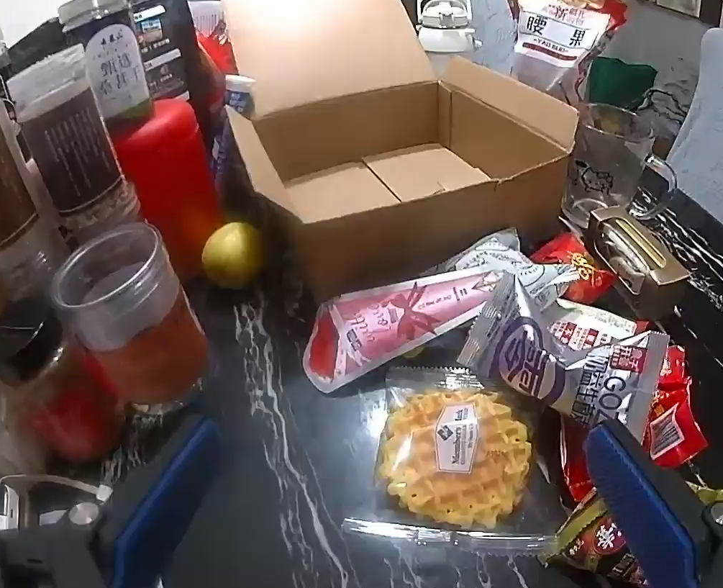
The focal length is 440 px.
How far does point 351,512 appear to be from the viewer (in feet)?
0.76

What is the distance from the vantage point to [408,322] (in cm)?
28.6

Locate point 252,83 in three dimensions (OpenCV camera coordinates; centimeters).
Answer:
(-12.1, -22.4, 42.5)

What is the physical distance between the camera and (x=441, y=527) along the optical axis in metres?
0.20

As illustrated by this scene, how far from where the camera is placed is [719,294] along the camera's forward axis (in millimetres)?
311

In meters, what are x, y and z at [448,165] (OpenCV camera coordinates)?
(0.101, -0.153, 0.500)

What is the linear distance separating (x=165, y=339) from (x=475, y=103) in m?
0.39

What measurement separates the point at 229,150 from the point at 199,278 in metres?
0.15

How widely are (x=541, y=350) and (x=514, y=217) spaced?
6.42 inches

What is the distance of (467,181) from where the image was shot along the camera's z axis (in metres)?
0.47

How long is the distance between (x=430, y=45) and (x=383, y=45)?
23.6 cm

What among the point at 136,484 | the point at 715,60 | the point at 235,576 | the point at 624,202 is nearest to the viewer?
the point at 136,484

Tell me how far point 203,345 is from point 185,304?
3.6 centimetres

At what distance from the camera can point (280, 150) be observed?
482 millimetres

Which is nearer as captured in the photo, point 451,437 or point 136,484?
point 136,484

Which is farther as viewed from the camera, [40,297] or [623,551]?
[40,297]

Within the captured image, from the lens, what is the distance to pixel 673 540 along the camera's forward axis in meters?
0.06

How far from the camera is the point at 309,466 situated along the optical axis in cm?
25.5

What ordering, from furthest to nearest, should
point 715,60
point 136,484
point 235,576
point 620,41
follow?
point 620,41 > point 715,60 > point 235,576 > point 136,484

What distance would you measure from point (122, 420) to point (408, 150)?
0.44m

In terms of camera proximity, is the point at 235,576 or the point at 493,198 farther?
the point at 493,198

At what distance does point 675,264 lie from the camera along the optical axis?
28.2 centimetres

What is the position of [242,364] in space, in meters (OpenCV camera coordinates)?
(-0.090, 0.052, 0.320)
